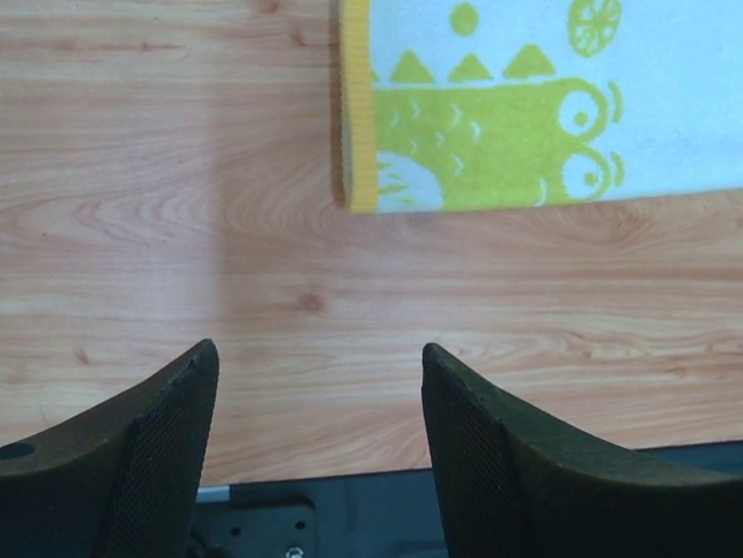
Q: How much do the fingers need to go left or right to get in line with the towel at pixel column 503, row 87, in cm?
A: Right: 9.9 cm
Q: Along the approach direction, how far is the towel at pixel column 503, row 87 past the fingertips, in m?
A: About 0.187 m
